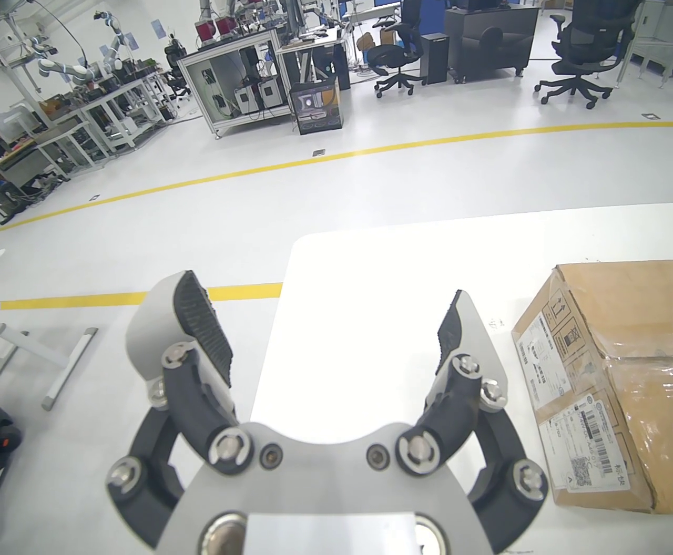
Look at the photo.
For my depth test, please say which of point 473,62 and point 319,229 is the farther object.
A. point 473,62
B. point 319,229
A
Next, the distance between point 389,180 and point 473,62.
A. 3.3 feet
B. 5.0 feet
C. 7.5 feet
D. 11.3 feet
C
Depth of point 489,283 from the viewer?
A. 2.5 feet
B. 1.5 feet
B
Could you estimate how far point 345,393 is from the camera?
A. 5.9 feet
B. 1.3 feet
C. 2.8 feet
B
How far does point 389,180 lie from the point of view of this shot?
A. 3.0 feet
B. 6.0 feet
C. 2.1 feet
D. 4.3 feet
B
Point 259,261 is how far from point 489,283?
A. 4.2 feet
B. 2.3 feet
A
